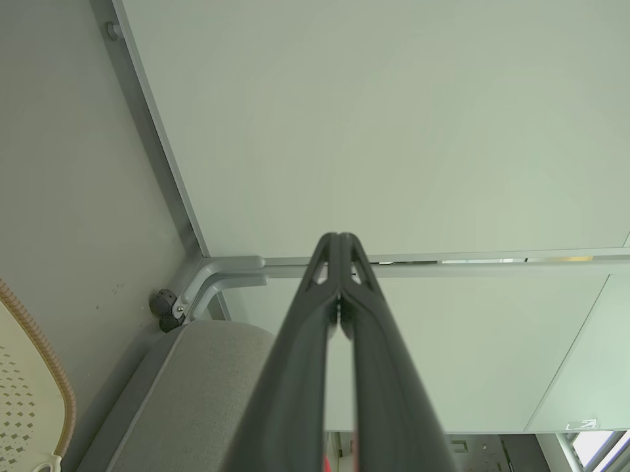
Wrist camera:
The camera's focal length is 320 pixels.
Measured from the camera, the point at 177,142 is 757 mm away.
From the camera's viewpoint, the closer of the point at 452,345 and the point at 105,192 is the point at 105,192.
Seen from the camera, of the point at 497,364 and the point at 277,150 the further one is the point at 497,364.
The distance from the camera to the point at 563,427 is 1283 mm.
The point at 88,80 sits 623 mm from the camera.
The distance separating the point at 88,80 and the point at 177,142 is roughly 202 mm.
